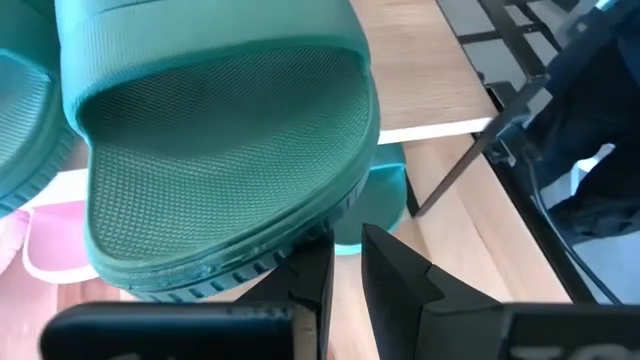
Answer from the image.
The camera is separated from the surface at (337, 245) by 10.1 inches.
The camera is separated from the surface at (409, 230) by 11.6 inches.
The camera is separated from the surface at (413, 22) by 7.8 inches.
The camera is separated from the surface at (356, 61) by 4.1 inches.
